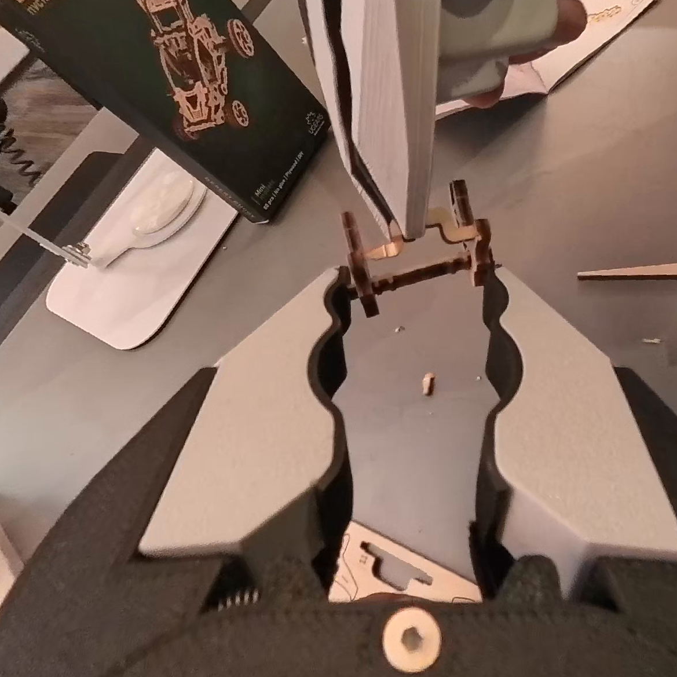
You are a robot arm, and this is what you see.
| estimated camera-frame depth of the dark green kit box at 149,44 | 26.5 centimeters |
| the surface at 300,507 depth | 7.0 centimeters |
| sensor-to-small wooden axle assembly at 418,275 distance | 12.7 centimeters |
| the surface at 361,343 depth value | 24.3 centimeters |
